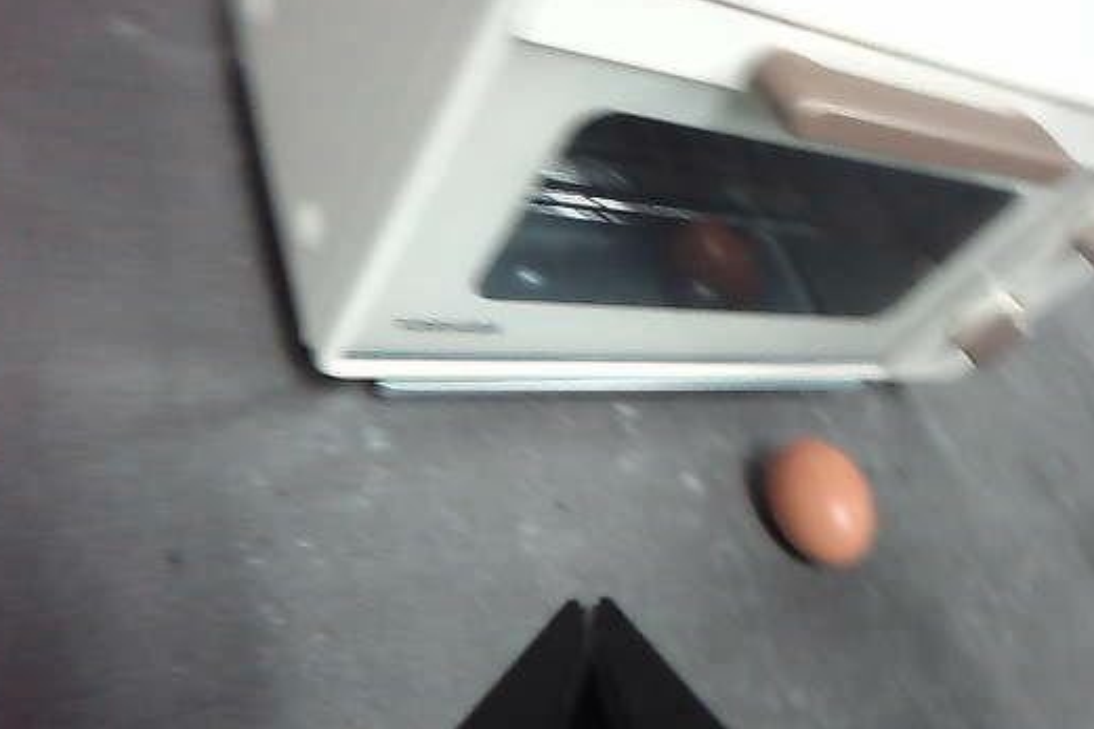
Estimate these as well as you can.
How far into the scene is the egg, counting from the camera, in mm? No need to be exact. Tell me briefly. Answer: The egg sits 422 millimetres from the camera.
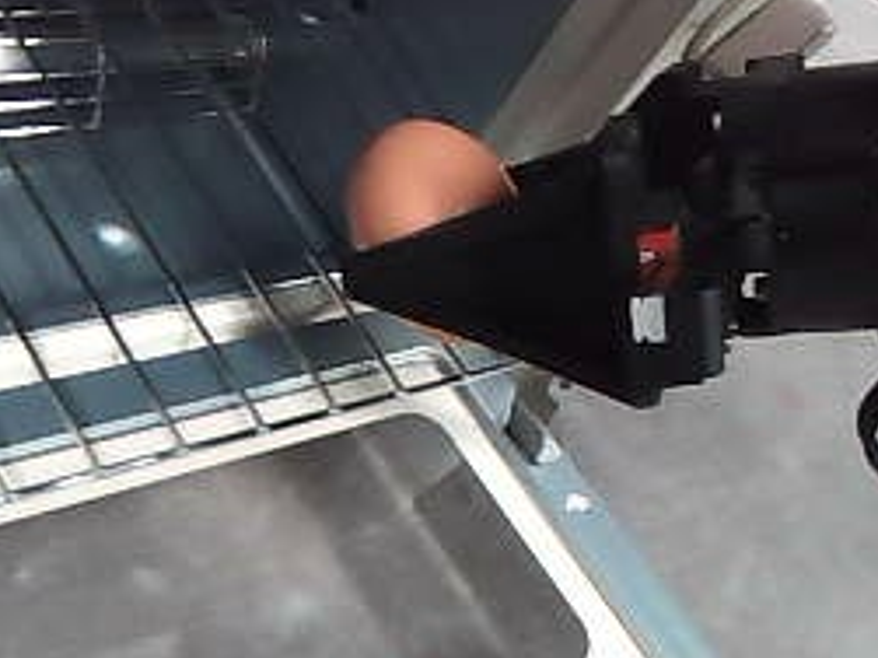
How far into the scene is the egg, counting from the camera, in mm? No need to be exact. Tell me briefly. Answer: The egg sits 398 millimetres from the camera.
